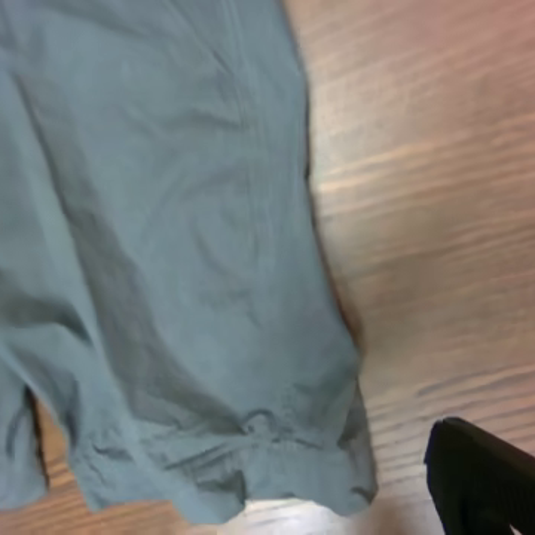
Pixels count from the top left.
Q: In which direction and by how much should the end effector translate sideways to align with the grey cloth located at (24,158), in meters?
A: Roughly 0.149 m to the left for the grey cloth located at (24,158).
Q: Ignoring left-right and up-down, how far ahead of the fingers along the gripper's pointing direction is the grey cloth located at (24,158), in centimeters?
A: About 32.9 cm along the axis.
